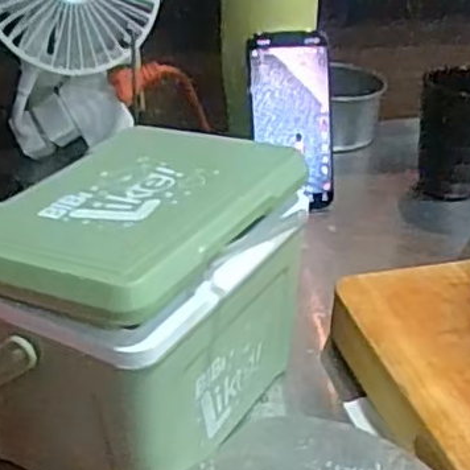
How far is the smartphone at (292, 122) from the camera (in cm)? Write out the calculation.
Edges: (303, 31), (311, 209)
Real size parallel to the image plane ≈ 15.6 cm
Size in the image = √((311 - 303)² + (209 - 31)²) = 178 px
Focal length ≈ 780 px
Distance = focal length × real size / size in the image = 780 × 15.6 / 178 = 68.4 cm
